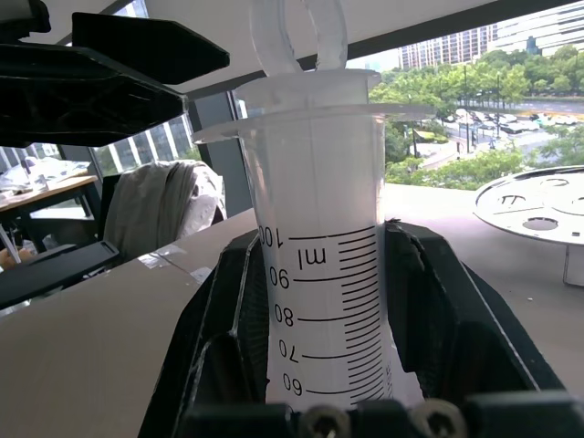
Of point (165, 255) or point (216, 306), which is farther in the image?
point (165, 255)

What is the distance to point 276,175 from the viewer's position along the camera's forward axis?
8.0 cm

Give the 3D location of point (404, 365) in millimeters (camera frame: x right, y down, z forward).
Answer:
(26, 34, 82)

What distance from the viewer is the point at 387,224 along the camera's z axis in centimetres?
9.3

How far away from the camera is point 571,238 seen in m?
0.283

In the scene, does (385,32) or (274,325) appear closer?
(274,325)

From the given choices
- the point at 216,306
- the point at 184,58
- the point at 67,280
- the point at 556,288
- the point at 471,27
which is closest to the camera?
the point at 216,306

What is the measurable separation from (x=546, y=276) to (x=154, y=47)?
0.355 m

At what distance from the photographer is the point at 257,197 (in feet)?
0.284

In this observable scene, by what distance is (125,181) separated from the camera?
1.041 metres

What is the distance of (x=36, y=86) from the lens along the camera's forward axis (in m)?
0.097

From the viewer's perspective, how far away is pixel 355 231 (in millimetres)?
81

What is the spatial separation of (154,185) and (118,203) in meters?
0.137

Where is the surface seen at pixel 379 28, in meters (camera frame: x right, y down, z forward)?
(0.150, -0.321, 0.599)

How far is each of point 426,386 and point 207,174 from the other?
1048 millimetres

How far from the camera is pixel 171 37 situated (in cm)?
17.2

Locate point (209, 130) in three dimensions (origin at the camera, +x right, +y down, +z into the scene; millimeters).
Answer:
(-18, -20, 80)

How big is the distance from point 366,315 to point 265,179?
4.1 centimetres

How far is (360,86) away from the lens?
0.259ft

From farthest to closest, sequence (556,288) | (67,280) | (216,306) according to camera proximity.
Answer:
(67,280)
(556,288)
(216,306)

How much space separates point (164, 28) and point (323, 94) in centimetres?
13.1

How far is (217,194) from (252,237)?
0.985 m
